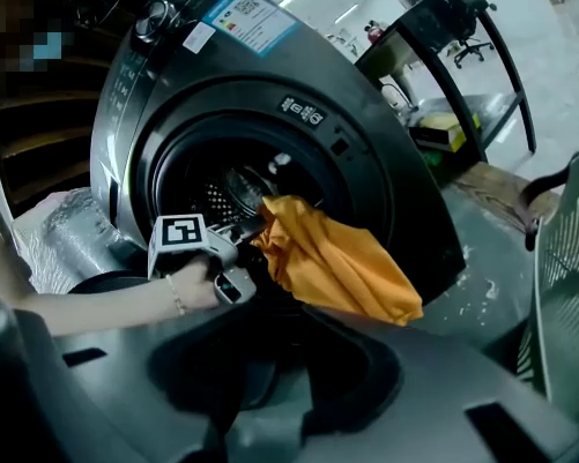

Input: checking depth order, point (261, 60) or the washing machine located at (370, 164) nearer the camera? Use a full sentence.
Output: Of point (261, 60) and the washing machine located at (370, 164), the shallower in depth is point (261, 60).
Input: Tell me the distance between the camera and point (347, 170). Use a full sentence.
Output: The z-distance from the camera to point (347, 170) is 0.223 m.
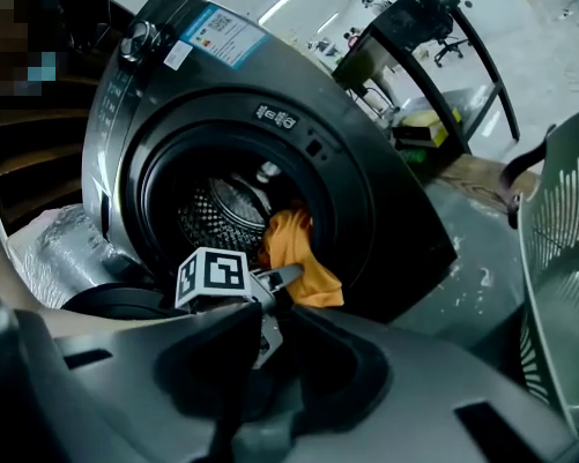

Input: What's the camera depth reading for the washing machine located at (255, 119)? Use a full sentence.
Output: The washing machine located at (255, 119) has a depth from the camera of 0.198 m.
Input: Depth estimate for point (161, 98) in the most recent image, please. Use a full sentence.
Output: The range from the camera to point (161, 98) in the most recent image is 0.166 m.
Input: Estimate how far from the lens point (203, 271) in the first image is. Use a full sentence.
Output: As far as I can tell, point (203, 271) in the first image is 0.205 m from the camera.
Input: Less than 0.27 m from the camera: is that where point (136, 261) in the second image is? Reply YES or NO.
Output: NO
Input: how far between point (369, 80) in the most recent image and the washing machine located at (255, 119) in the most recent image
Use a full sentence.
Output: The Euclidean distance from point (369, 80) in the most recent image to the washing machine located at (255, 119) in the most recent image measures 0.964 m.
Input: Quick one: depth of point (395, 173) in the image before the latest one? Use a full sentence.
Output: The camera sees point (395, 173) in the image before the latest one at a depth of 0.215 m.
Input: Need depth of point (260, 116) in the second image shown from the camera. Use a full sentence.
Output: In camera coordinates, point (260, 116) in the second image shown has a depth of 0.195 m.
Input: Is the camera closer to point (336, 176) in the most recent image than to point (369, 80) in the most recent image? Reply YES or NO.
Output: YES
